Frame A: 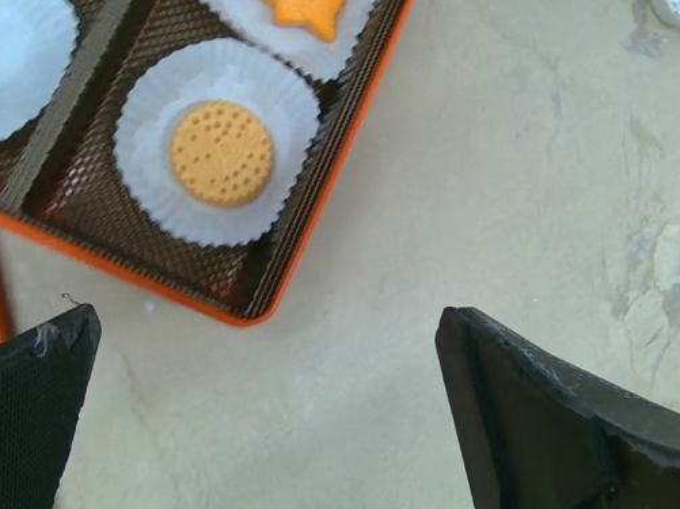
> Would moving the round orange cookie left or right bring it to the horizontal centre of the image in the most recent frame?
Right
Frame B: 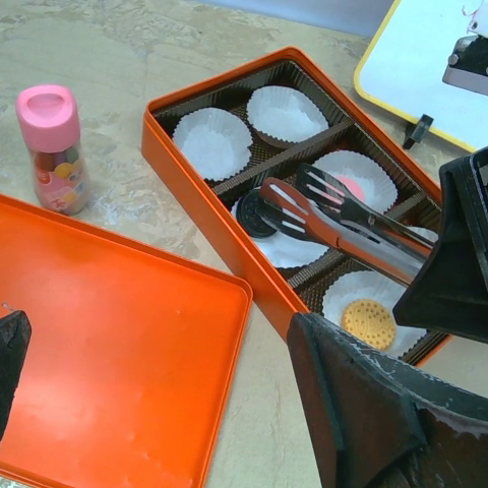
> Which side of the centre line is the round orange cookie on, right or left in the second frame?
Right
